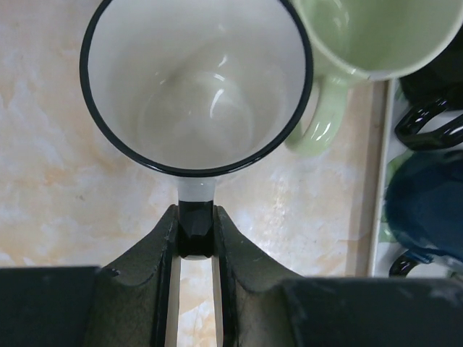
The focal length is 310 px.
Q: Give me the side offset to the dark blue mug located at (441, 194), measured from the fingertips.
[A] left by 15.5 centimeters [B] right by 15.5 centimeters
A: [B]
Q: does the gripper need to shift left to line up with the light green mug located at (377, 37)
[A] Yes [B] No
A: [B]
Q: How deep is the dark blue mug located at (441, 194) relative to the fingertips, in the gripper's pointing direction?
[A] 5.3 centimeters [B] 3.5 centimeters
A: [B]
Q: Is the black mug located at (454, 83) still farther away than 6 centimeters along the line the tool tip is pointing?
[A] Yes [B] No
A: [A]
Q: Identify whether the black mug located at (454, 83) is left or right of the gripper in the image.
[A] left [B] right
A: [B]
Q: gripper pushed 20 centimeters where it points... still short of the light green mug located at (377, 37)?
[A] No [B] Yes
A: [A]
